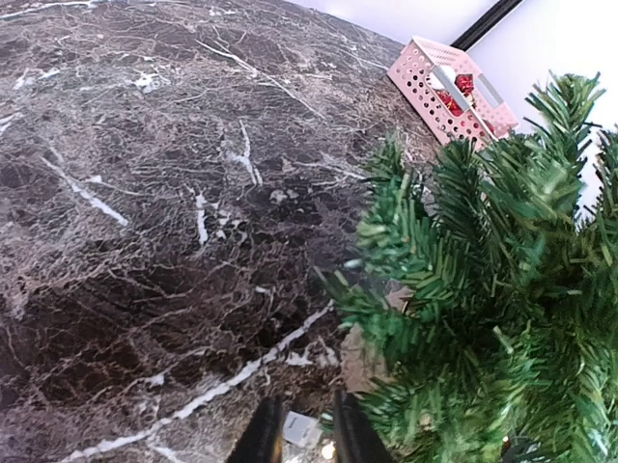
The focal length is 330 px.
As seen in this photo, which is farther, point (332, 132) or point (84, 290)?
point (332, 132)

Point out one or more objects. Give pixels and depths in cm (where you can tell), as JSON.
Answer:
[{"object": "lit bulb", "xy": [328, 449]}, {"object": "pink basket", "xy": [425, 72], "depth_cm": 44.3}]

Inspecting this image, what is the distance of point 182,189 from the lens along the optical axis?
231 millimetres

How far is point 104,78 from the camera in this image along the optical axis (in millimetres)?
232

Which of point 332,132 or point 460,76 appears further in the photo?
point 460,76

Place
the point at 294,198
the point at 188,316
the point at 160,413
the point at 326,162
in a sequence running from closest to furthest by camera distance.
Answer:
the point at 160,413 → the point at 188,316 → the point at 294,198 → the point at 326,162

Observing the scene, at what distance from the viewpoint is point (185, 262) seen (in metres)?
0.210

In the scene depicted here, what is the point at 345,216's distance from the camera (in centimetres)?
30.1

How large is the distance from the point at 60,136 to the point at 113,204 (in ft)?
0.243

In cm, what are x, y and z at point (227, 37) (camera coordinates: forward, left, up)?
(33.5, 8.6, 22.9)

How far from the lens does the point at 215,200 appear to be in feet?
0.791

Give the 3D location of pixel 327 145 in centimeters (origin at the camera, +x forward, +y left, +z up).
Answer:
(33.4, -2.8, 9.0)

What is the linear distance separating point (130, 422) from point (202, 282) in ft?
0.334

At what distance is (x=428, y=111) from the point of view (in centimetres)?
47.0

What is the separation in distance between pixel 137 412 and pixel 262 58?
36.5 centimetres

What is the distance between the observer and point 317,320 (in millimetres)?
241

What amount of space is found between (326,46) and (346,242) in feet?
1.057

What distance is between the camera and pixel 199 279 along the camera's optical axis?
21.0cm
